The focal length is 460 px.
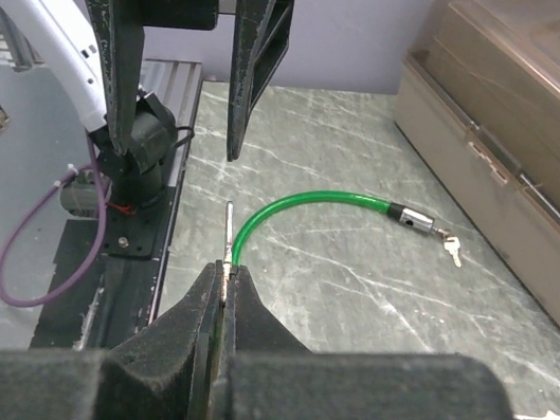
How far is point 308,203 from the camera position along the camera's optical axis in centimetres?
62.4

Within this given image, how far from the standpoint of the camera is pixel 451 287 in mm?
566

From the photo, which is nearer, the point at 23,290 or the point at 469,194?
the point at 23,290

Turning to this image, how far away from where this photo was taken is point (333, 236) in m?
0.595

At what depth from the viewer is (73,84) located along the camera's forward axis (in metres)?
0.455

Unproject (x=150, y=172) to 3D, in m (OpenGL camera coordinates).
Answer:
(-0.155, 0.044, -0.540)

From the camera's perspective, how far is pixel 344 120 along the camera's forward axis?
73.6 cm

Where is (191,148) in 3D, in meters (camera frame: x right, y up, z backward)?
(-0.131, 0.089, -0.665)

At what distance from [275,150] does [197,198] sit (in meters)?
0.144

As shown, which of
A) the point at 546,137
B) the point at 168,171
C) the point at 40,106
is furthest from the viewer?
the point at 40,106

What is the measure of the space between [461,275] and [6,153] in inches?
24.72

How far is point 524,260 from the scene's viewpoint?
55.5cm

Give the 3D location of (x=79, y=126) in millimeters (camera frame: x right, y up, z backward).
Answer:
(-299, 125, -666)

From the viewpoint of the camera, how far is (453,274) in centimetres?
57.8

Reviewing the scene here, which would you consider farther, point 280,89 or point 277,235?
point 280,89

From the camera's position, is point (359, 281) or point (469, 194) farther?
point (469, 194)

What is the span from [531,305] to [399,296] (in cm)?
15.8

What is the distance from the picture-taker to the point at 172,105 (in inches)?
28.21

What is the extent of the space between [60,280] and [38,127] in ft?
0.891

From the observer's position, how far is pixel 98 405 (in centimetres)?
3.3

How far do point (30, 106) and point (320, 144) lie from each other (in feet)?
1.474

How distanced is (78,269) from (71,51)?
0.223m

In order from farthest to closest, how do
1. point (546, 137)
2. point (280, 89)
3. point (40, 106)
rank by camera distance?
point (280, 89)
point (40, 106)
point (546, 137)
